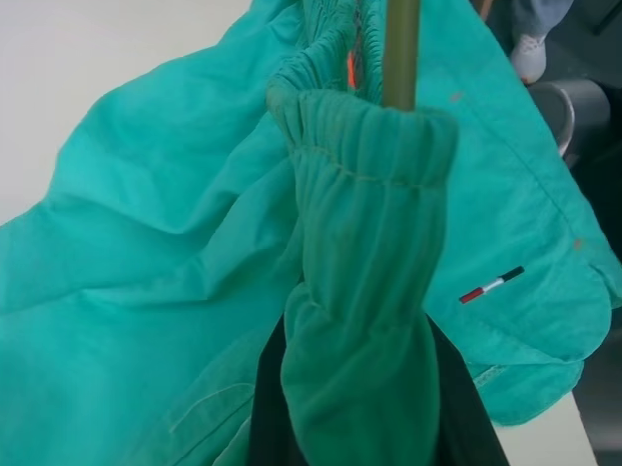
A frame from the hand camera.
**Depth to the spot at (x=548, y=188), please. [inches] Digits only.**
6.5

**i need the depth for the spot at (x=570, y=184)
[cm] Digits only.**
16.7

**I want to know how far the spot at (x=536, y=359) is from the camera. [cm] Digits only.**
14.0

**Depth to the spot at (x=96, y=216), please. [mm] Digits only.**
177

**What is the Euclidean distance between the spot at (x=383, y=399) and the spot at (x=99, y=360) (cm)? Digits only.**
14.4

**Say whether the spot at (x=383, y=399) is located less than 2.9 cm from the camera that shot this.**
No.

